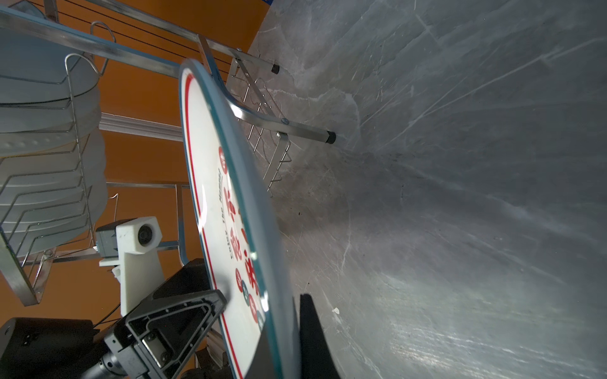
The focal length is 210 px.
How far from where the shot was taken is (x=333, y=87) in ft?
0.997

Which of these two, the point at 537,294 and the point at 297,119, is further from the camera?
the point at 297,119

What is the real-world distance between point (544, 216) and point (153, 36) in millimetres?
759

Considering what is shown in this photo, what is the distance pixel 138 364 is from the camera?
0.182 metres

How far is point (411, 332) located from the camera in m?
0.201

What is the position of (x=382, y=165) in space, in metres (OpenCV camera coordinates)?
(0.095, -0.018, 0.234)

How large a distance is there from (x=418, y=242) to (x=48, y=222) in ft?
1.471

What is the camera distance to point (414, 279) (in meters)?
0.201

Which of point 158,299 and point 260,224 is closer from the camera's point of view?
point 260,224

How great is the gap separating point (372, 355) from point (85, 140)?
0.426m

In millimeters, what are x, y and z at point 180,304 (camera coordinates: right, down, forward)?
(-100, 98, 184)

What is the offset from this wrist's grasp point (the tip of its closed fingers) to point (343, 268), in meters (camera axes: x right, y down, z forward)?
(0.062, 0.051, 0.178)

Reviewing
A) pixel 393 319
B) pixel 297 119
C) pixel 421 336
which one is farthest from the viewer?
pixel 297 119

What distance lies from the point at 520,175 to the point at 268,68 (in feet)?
1.381

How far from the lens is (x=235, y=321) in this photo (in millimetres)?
166

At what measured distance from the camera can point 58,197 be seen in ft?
0.895

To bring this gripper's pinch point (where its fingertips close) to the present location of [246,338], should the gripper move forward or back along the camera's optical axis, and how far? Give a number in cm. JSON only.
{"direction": "forward", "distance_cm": 5.4}

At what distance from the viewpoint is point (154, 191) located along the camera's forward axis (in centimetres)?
80.2

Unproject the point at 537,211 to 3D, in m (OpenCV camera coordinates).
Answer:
(0.160, 0.017, 0.141)

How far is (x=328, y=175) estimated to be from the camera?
0.998 ft

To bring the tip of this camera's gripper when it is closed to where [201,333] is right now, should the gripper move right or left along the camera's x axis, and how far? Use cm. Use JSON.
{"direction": "left", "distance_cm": 8.2}

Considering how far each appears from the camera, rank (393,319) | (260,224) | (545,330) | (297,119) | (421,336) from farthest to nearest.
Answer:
(297,119) → (393,319) → (421,336) → (545,330) → (260,224)

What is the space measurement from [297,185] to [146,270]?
0.745 feet

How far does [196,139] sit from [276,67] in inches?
13.26

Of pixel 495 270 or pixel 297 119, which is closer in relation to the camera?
pixel 495 270

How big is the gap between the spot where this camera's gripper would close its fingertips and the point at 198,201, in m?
0.140

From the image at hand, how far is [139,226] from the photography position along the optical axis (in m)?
0.216
